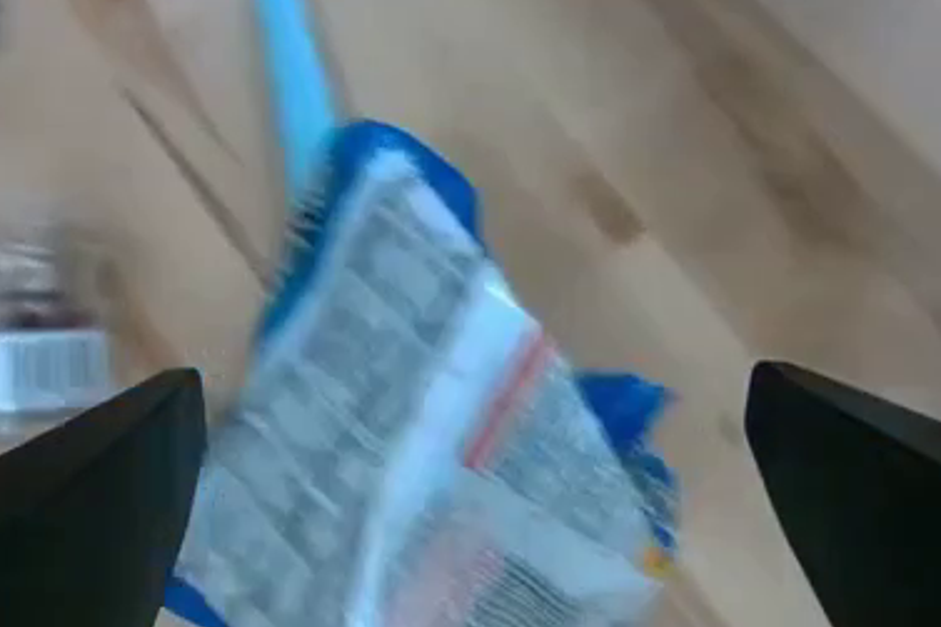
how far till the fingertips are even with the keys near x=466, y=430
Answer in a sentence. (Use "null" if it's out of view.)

null

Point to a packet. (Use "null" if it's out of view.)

x=425, y=490

